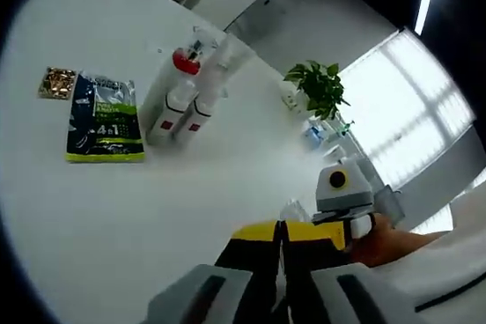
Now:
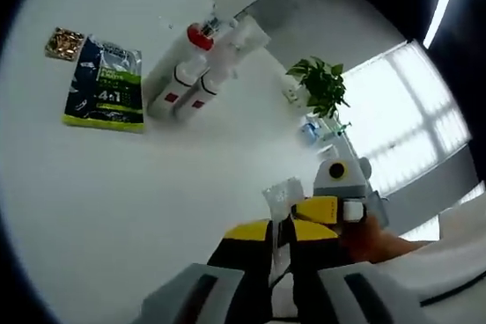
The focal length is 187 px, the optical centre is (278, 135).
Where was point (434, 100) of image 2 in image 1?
[434, 85]
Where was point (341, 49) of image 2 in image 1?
[334, 48]
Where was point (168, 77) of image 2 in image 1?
[160, 105]
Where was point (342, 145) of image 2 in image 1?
[348, 144]
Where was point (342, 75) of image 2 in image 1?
[339, 74]
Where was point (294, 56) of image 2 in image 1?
[289, 61]
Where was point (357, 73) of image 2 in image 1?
[353, 69]
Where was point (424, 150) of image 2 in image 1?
[431, 136]
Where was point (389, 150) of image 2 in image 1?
[396, 142]
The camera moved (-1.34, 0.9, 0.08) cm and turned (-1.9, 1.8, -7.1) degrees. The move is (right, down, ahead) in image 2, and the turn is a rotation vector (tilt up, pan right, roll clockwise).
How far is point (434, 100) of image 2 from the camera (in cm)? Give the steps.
Same point in image 1: (434, 85)
Lens distortion: too large to triangulate
Depth ~ 181.4 cm
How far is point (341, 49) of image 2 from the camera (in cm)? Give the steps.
Same point in image 1: (334, 48)
Lens distortion: too large to triangulate
Depth ~ 232.9 cm
